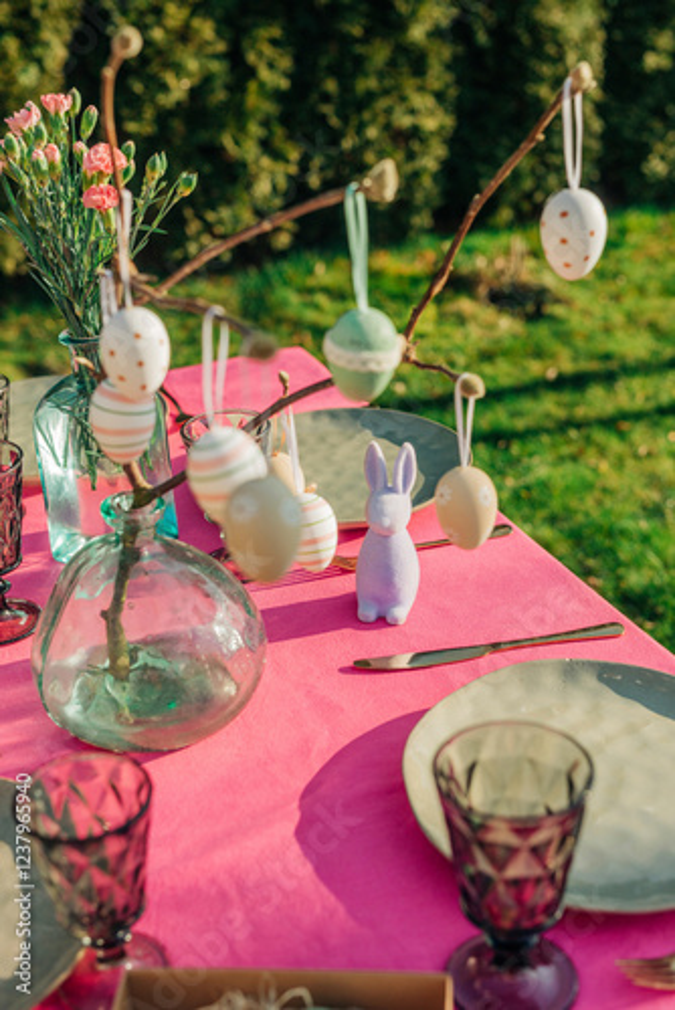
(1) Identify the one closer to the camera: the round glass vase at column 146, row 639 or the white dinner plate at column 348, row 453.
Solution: round glass vase
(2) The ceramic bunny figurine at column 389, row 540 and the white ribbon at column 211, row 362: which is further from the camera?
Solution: ceramic bunny figurine
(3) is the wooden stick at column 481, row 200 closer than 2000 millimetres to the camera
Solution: yep
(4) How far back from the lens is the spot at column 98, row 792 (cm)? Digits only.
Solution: 112.2
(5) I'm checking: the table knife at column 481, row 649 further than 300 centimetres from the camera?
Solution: nope
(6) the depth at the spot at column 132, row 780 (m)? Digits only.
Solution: 1.116
